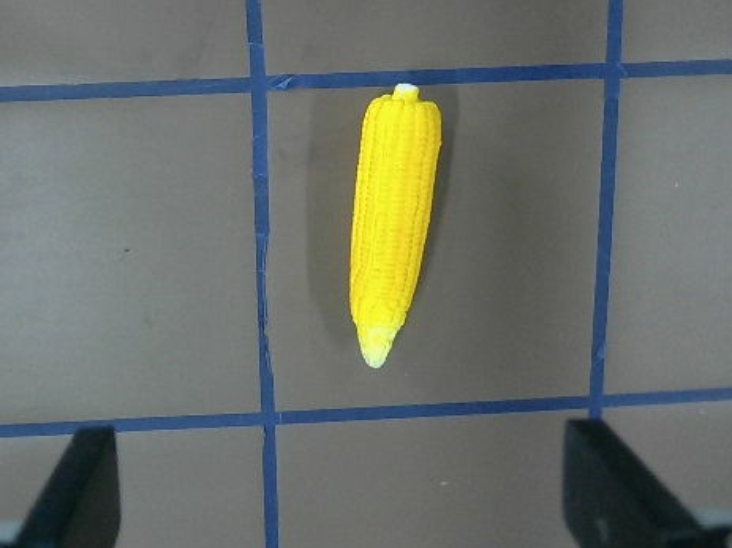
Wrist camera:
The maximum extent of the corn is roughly 0.191 meters.
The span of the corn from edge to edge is 0.047 meters.
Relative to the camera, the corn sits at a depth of 0.451 meters.
